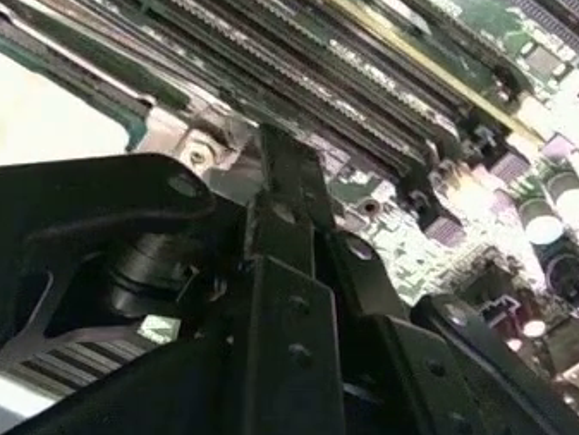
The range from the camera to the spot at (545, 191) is 17.3 cm.
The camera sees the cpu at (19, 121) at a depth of 15.5 cm.
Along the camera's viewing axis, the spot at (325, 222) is 13.5 cm out.
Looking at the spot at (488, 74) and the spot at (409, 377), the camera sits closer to the spot at (409, 377).
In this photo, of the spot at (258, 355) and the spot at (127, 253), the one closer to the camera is the spot at (258, 355).
